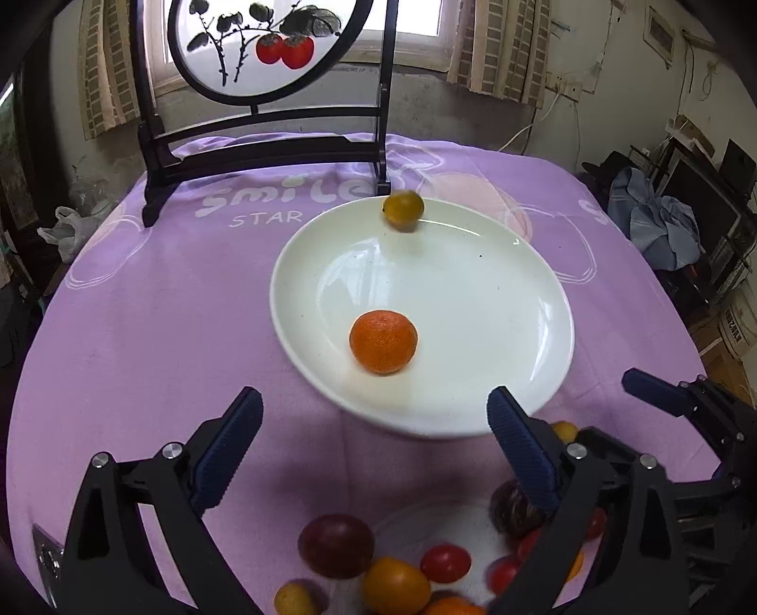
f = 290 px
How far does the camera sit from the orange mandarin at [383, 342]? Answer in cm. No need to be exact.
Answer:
About 18 cm
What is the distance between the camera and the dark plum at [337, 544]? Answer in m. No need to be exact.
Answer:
About 0.11 m
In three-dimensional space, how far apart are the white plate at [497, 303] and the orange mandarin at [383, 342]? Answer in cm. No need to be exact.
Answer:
About 13 cm
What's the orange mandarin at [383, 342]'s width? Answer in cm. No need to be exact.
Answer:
About 4 cm
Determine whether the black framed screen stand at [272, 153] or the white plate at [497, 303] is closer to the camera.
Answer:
The white plate
